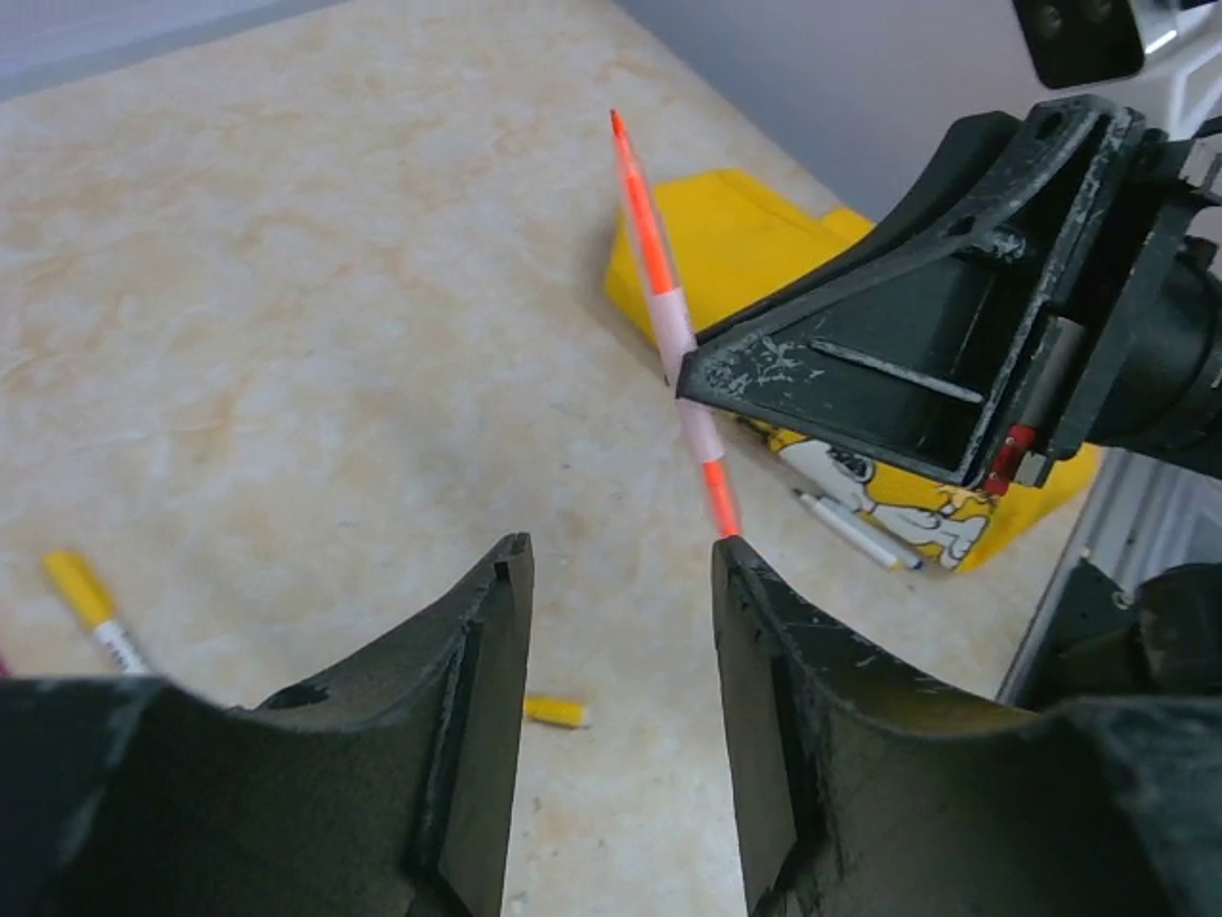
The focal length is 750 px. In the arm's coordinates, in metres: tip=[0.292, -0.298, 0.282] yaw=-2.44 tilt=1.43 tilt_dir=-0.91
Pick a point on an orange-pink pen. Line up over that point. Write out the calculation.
Orange-pink pen: at (663, 295)
Spot straight below the gripper: (470, 766)
Error right in the image: about 0.011 m
Error up in the image: about 0.076 m
Image right, in the arm's axes = (cos(yaw), sin(yaw)) = (cos(-2.44), sin(-2.44)) = (-0.764, -0.645)
Image up, in the arm's axes = (-sin(yaw), cos(yaw)) = (0.645, -0.764)
Move = error right * image right + error up * image up = 0.011 * (-0.764, -0.645) + 0.076 * (0.645, -0.764) = (0.041, -0.065) m
Goal = tip + move = (0.292, -0.298) + (0.041, -0.065) = (0.333, -0.363) m
Length of the move = sqrt(0.041^2 + (-0.065)^2) = 0.077 m
Lined up already (within 0.02 m)? 0.077 >= 0.02, so no
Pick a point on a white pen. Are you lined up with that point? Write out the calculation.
White pen: at (837, 516)
Spot straight below the gripper: (470, 766)
Error right in the image: about 0.226 m
Error up in the image: about 0.169 m
Image right, in the arm's axes = (cos(yaw), sin(yaw)) = (cos(-2.44), sin(-2.44)) = (-0.764, -0.645)
Image up, in the arm's axes = (-sin(yaw), cos(yaw)) = (0.645, -0.764)
Move = error right * image right + error up * image up = 0.226 * (-0.764, -0.645) + 0.169 * (0.645, -0.764) = (-0.064, -0.275) m
Goal = tip + move = (0.292, -0.298) + (-0.064, -0.275) = (0.228, -0.573) m
Length of the move = sqrt((-0.064)^2 + (-0.275)^2) = 0.282 m
Lined up (within 0.02 m)? 0.282 >= 0.02, so no
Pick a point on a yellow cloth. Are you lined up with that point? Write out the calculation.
Yellow cloth: at (745, 243)
Spot straight below the gripper: (470, 766)
Error right in the image: about 0.154 m
Error up in the image: about 0.358 m
Image right, in the arm's axes = (cos(yaw), sin(yaw)) = (cos(-2.44), sin(-2.44)) = (-0.764, -0.645)
Image up, in the arm's axes = (-sin(yaw), cos(yaw)) = (0.645, -0.764)
Move = error right * image right + error up * image up = 0.154 * (-0.764, -0.645) + 0.358 * (0.645, -0.764) = (0.113, -0.373) m
Goal = tip + move = (0.292, -0.298) + (0.113, -0.373) = (0.405, -0.671) m
Length of the move = sqrt(0.113^2 + (-0.373)^2) = 0.390 m
Lined up (within 0.02 m)? 0.390 >= 0.02, so no
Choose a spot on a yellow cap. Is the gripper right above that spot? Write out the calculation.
Yellow cap: at (69, 572)
Spot straight below the gripper: (470, 766)
Error right in the image: about -0.193 m
Error up in the image: about 0.069 m
Image right, in the arm's axes = (cos(yaw), sin(yaw)) = (cos(-2.44), sin(-2.44)) = (-0.764, -0.645)
Image up, in the arm's axes = (-sin(yaw), cos(yaw)) = (0.645, -0.764)
Move = error right * image right + error up * image up = -0.193 * (-0.764, -0.645) + 0.069 * (0.645, -0.764) = (0.192, 0.072) m
Goal = tip + move = (0.292, -0.298) + (0.192, 0.072) = (0.484, -0.226) m
Length of the move = sqrt(0.192^2 + 0.072^2) = 0.205 m
Lined up (within 0.02 m)? 0.205 >= 0.02, so no
